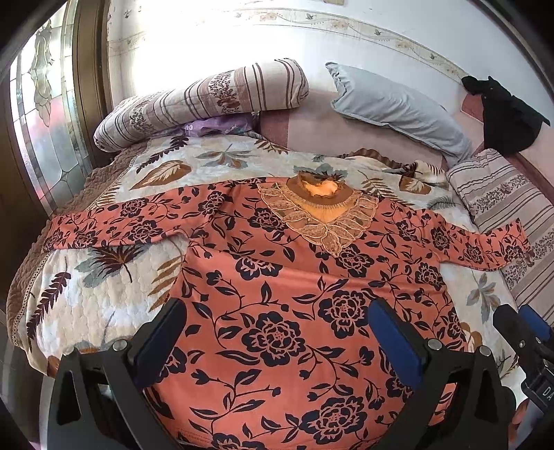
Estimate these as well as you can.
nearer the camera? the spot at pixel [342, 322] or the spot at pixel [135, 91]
The spot at pixel [342, 322].
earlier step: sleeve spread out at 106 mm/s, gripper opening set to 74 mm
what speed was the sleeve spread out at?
106 mm/s
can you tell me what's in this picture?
a patterned orange and black garment with long sleeves is spread out on a bed with a leaf-print cover, with pillows and a rolled striped piece of bedding around it and black gripper parts along the bottom.
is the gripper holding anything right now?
no, the black fingers at the bottom are open with nothing clearly gripped between them.
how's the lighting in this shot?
it's bright and fairly even, and the fabric patterns come out clearly.
